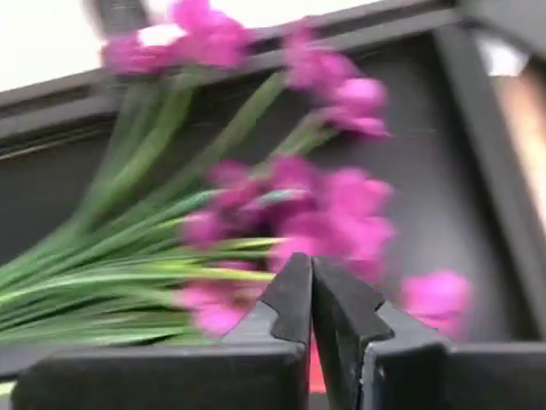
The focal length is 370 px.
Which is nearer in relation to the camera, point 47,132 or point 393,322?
point 393,322

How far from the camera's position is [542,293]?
0.161 m

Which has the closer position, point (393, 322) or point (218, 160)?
point (393, 322)

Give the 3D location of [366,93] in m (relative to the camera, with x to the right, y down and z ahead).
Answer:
(0.044, -0.052, 0.170)

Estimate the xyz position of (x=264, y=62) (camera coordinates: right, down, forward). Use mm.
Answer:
(-4, -67, 173)

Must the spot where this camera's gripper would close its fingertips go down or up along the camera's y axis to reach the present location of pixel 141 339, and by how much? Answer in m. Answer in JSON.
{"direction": "down", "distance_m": 0.039}

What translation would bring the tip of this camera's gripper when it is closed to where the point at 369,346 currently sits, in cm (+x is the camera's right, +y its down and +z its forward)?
(0.2, 0.4, -5.1)

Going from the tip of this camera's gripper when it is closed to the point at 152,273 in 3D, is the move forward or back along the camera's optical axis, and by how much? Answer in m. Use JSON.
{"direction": "forward", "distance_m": 0.050}

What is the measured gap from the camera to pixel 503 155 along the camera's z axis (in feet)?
0.548

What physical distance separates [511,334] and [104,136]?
0.687 feet

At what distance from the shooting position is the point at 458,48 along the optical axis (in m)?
0.170

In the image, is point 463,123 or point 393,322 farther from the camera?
point 463,123

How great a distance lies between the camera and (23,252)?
0.168m

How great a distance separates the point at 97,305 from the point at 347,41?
16.3 centimetres

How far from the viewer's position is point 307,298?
7.5cm

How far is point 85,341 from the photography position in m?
0.159

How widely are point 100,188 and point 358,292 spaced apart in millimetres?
137

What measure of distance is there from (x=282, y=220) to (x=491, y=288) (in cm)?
10.3

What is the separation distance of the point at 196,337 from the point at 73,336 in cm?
5.4

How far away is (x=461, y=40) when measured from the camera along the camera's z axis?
0.170 m

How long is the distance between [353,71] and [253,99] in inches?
1.96

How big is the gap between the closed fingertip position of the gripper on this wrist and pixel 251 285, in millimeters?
54

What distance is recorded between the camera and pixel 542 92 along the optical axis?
16.6 cm

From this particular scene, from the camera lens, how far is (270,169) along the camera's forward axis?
0.170 meters

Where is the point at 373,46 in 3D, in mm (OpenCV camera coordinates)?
(48, -75, 173)
